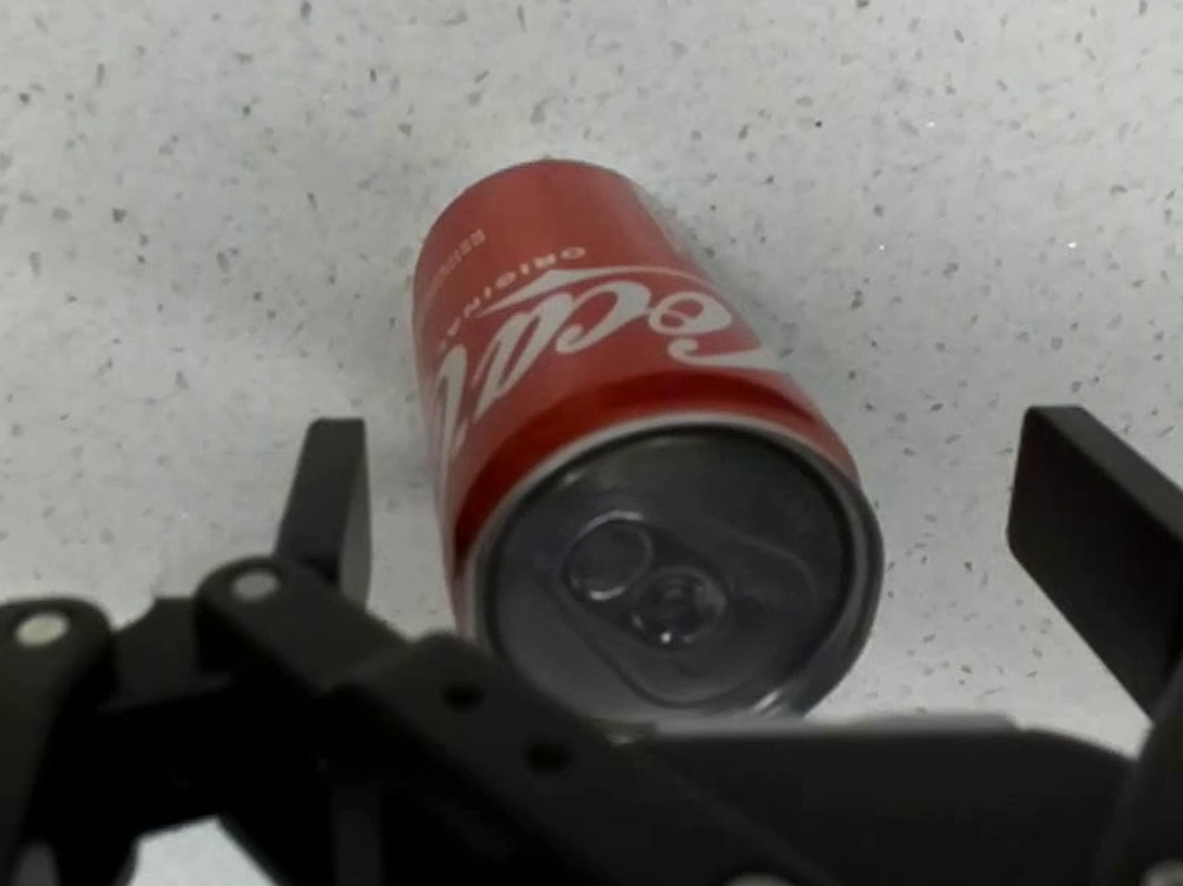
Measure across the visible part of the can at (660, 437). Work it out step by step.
True span: about 5.2 cm
Edge pixels: (436, 468), (823, 416)
Span in the image = sqrt((823 - 436)^2 + (468 - 416)^2) = 390 px
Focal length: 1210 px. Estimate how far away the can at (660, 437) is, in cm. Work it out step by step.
Depth = focal length * true span / span in the image = 1210 * 5.2 / 390 = 16.1 cm
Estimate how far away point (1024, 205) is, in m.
0.25
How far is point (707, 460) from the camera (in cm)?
15.0
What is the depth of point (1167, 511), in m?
0.13
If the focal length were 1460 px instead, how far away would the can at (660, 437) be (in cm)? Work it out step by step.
Depth = focal length * true span / span in the image = 1460 * 5.2 / 390 = 19.5 cm
